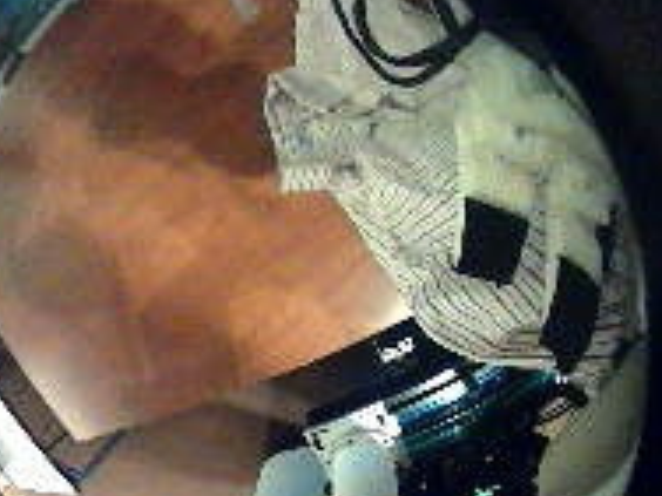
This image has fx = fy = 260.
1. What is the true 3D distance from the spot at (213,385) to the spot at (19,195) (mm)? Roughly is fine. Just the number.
420
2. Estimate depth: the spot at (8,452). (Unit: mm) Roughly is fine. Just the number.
222
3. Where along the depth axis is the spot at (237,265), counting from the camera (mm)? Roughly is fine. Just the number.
274
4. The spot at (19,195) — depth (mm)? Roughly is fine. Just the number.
218
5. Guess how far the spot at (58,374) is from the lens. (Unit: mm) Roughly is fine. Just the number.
244
